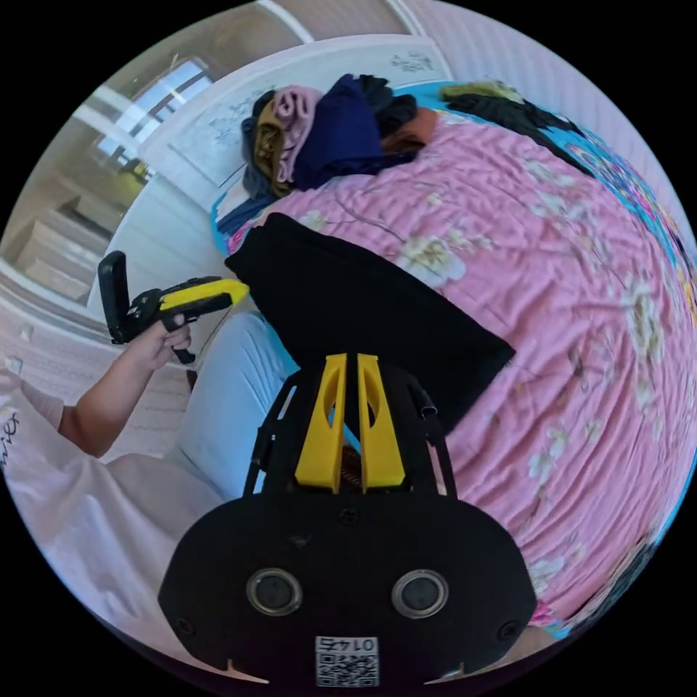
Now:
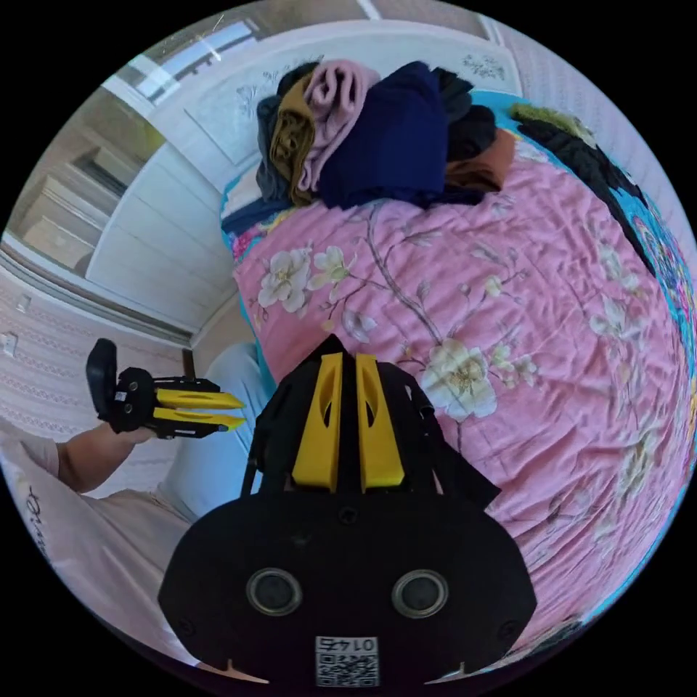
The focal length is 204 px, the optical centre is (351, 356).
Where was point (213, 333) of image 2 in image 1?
hidden
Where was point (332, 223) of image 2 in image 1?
[308, 199]
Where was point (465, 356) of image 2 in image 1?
[427, 242]
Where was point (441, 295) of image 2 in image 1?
[397, 213]
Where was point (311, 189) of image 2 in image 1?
[288, 180]
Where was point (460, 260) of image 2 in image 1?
[406, 191]
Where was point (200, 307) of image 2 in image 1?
[199, 329]
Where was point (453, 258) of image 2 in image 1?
[400, 192]
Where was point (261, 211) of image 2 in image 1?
[250, 209]
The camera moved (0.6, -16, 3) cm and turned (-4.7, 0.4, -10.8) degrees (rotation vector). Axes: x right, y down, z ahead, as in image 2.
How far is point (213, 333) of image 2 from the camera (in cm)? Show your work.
Match in image 1: hidden, so can't triangulate
Depth ≈ 130.1 cm
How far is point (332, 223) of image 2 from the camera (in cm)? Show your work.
Match in image 1: (308, 199)
Lens distortion: too large to triangulate
Depth ≈ 30.6 cm
